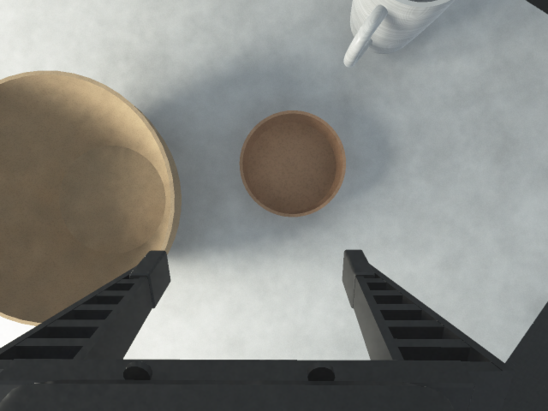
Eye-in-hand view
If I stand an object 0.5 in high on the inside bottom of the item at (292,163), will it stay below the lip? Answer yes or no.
Yes.

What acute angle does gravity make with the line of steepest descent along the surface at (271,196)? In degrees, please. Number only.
90

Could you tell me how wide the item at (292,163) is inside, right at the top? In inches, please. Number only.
3.4

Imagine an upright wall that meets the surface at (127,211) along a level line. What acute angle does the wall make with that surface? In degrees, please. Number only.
90

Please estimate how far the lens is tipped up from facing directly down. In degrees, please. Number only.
2

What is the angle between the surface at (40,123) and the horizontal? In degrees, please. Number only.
65

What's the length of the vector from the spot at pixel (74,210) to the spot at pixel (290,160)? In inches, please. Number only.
8.3

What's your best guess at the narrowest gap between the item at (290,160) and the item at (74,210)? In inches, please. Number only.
2.0

